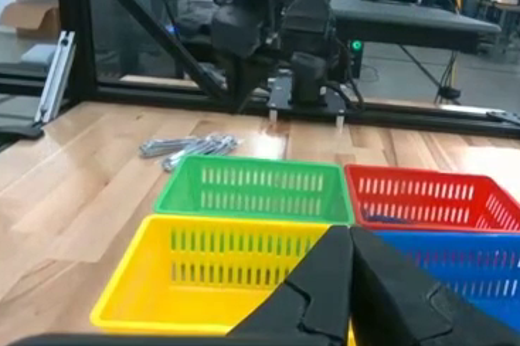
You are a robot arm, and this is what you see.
> Is the yellow tray at (204, 267) inside 30 centimetres of the manipulator's finger tips? Write 1 for yes and 0 for no.
1
> Does aligning the hand with the blue tray at (512, 274) involve moving right? Write 1 for yes and 0 for no.
1
> What distance lies between the green tray at (235, 187) and the tips of the gripper (cm)? Just the number.
34.6
> In the tool frame, what's the up-or-down component of the offset to the blue tray at (512, 274) from the tool axis (cm)?
15.0 down
> Quick check: fingertips to the blue tray at (512, 274), along the approach axis, how far (cm)? Just the number.
21.0
